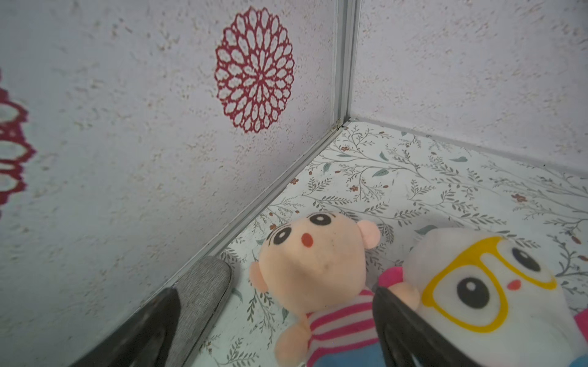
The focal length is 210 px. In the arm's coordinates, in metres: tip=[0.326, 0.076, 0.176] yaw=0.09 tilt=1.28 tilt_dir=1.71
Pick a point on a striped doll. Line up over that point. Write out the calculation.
Striped doll: at (314, 254)
Where the gripper would land: (300, 346)
Gap right in the image ≈ 0.019 m
Gap up in the image ≈ 0.058 m
Image right, in the arm's axes = (cos(yaw), sin(yaw)) = (cos(0.09), sin(0.09)) = (0.996, 0.090)
Image up, in the arm's axes = (-sin(yaw), cos(yaw)) = (-0.090, 0.996)
Move = gap right · image right + gap up · image up = 0.019 · (0.996, 0.090) + 0.058 · (-0.090, 0.996) = (0.014, 0.059) m
Goal = tip + move = (0.326, 0.076) + (0.014, 0.059) = (0.340, 0.135) m
Distance to move = √(0.014² + 0.059²) = 0.061 m
Lined up to begin with (within 0.02 m)? 0.061 ≥ 0.02, so no
